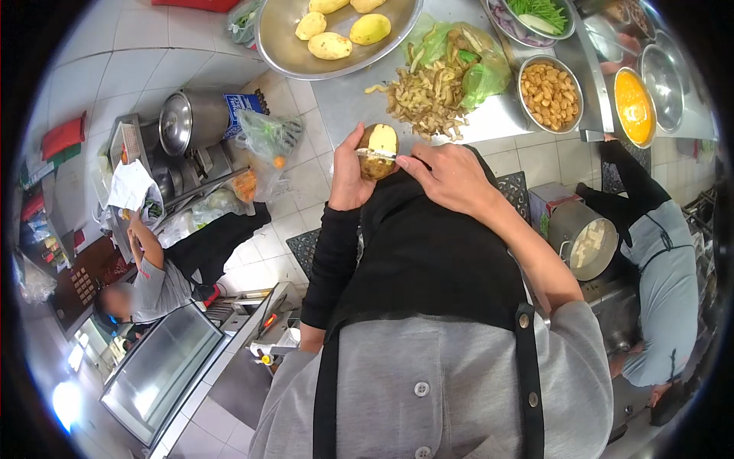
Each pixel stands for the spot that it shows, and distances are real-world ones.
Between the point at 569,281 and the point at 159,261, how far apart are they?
4.129ft

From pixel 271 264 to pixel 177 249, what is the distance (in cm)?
114.1

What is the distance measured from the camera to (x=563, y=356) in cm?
16.4

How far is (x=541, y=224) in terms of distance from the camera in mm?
1123

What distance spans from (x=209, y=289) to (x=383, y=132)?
4.095 ft

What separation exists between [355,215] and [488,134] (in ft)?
1.170

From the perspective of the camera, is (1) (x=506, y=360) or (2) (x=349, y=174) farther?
(2) (x=349, y=174)

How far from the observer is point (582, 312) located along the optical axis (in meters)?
0.221

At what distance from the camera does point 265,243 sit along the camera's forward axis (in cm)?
191.0

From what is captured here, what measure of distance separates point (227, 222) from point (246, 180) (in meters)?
0.454

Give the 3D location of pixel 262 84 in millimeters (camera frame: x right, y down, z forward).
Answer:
(-774, -1055, 1258)

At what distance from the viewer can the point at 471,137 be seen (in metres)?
0.458

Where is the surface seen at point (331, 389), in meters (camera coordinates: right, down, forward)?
(-0.039, 0.143, 0.182)

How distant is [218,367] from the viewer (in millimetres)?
1110

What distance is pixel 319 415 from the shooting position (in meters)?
0.163

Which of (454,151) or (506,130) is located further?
(506,130)

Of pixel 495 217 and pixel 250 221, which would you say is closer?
pixel 495 217

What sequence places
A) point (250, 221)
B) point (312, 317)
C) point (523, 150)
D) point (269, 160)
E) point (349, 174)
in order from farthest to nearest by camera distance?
point (250, 221) → point (269, 160) → point (523, 150) → point (312, 317) → point (349, 174)

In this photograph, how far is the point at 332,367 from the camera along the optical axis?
0.671ft

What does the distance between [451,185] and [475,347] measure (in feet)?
0.655

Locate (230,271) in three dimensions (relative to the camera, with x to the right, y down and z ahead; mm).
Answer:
(-1555, 392, 2196)

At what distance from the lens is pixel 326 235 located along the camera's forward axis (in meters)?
0.376

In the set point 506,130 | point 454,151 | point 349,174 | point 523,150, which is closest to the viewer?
point 454,151
